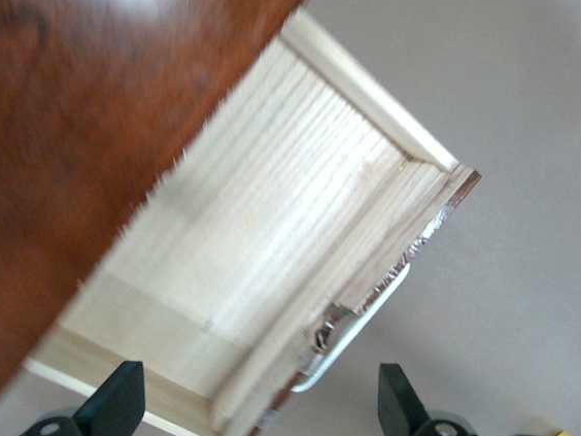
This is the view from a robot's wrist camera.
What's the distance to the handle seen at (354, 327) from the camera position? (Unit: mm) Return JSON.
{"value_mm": 338}

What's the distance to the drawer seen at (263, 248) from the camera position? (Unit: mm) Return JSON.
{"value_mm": 354}

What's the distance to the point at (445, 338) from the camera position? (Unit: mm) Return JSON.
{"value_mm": 532}

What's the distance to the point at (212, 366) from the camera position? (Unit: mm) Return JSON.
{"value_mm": 373}

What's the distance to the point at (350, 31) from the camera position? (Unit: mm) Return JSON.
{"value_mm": 431}

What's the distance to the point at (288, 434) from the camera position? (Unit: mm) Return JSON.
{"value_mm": 537}

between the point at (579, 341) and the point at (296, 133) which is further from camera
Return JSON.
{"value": "point at (579, 341)"}

